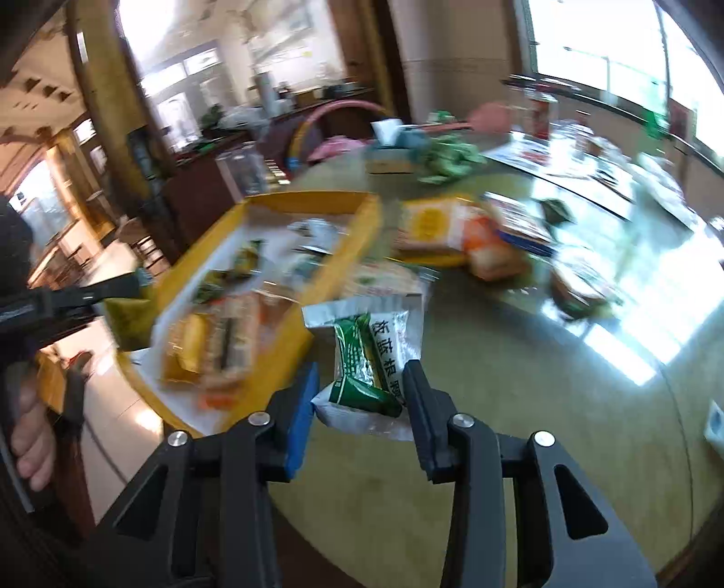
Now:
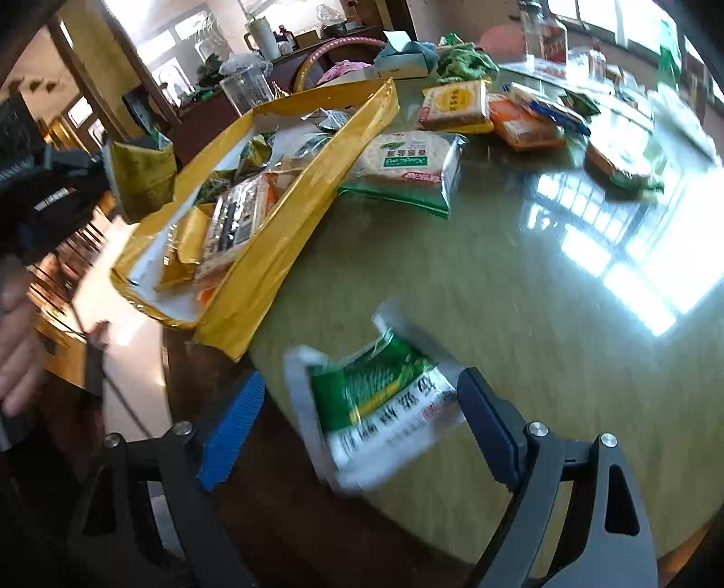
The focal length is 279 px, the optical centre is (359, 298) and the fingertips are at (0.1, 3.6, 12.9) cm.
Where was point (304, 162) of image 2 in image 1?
[290, 291]
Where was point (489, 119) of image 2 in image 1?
[460, 247]
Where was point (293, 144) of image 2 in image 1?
[282, 257]
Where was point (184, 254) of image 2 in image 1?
[187, 361]
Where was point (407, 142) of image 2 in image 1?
[383, 277]
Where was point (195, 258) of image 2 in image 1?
[197, 368]
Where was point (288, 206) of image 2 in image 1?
[277, 348]
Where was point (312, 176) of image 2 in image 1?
[296, 317]
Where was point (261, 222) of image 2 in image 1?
[254, 353]
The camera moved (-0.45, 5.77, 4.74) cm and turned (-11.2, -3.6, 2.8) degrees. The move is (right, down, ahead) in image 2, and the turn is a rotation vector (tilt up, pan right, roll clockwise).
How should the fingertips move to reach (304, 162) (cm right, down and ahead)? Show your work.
Same point in image 1: (290, 291)
Lens distortion: too large to triangulate
Estimated depth ≈ 20.4 cm
Right of the camera ≈ -4.4 cm
Down from the camera ≈ -11.0 cm
From the fingertips = (right, down, depth) - fingertips = (-4.4, -11.0, 20.4) - (0.1, 3.6, 12.9) = (-4.5, -14.6, 7.5) cm
Is that point where the fingertips would close? no
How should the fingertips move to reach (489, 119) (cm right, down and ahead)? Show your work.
Same point in image 1: (460, 247)
Lens distortion: too large to triangulate
Estimated depth ≈ 19.9 cm
Right of the camera ≈ 12.2 cm
Down from the camera ≈ -16.7 cm
From the fingertips = (right, down, depth) - fingertips = (12.2, -16.7, 19.9) - (0.1, 3.6, 12.9) = (12.1, -20.3, 7.0) cm
Is that point where the fingertips would close? no
